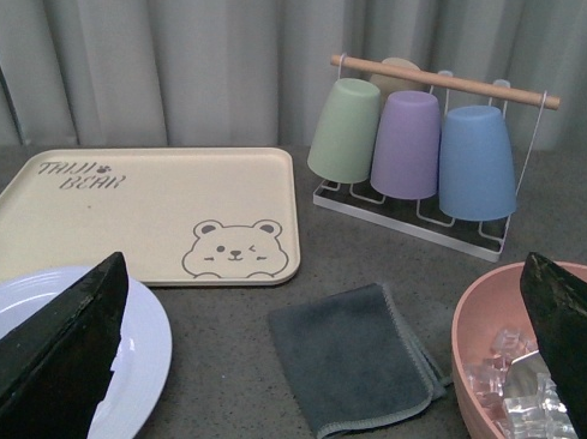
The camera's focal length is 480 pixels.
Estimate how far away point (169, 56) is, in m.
0.692
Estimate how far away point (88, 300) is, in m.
0.082
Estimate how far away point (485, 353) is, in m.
0.388
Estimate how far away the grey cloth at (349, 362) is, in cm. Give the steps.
True size ≈ 12.2 cm
Opposite edges: (287, 379), (420, 343)
Apparent size = √((420 − 287)² + (379 − 343)²) = 138 px
Depth = focal length × true size / apparent size = 480 × 12.2 / 138 = 42.4 cm
